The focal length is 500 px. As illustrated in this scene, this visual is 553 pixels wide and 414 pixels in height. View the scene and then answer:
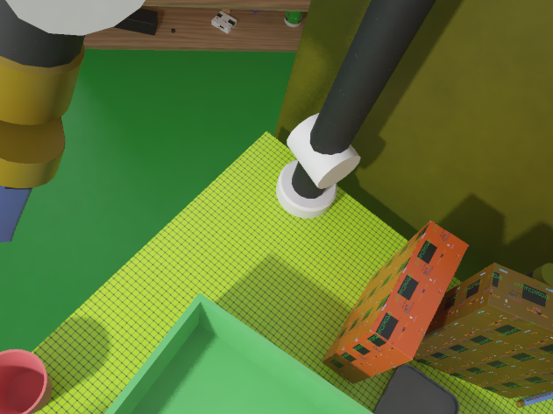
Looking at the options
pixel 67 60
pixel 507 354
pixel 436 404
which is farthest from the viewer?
pixel 436 404

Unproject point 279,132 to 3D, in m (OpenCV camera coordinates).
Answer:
(0.006, -0.143, 0.961)

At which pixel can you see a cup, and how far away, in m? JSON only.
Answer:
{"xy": [10, 386], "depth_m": 0.639}

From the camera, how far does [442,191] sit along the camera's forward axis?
776mm

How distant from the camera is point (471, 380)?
72.4 cm

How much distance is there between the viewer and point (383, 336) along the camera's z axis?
1.727 feet

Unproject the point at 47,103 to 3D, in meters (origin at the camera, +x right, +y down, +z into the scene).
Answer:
(-0.133, -0.060, 0.299)

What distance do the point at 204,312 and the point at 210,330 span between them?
0.070m

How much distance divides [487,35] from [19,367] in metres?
0.688

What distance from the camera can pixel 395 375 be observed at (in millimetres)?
723

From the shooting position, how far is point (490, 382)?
27.64 inches

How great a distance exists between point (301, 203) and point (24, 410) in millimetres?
468

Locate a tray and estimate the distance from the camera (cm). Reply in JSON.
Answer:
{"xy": [418, 408], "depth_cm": 70.7}

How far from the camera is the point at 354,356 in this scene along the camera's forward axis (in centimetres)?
61.7

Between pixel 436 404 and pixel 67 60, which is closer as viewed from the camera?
pixel 67 60

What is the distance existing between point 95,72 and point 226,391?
4.228ft

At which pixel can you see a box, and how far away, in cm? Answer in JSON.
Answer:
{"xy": [397, 306], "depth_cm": 54.4}

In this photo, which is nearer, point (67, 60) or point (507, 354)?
point (67, 60)

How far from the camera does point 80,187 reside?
1.455 m

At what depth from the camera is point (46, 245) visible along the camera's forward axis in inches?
53.77
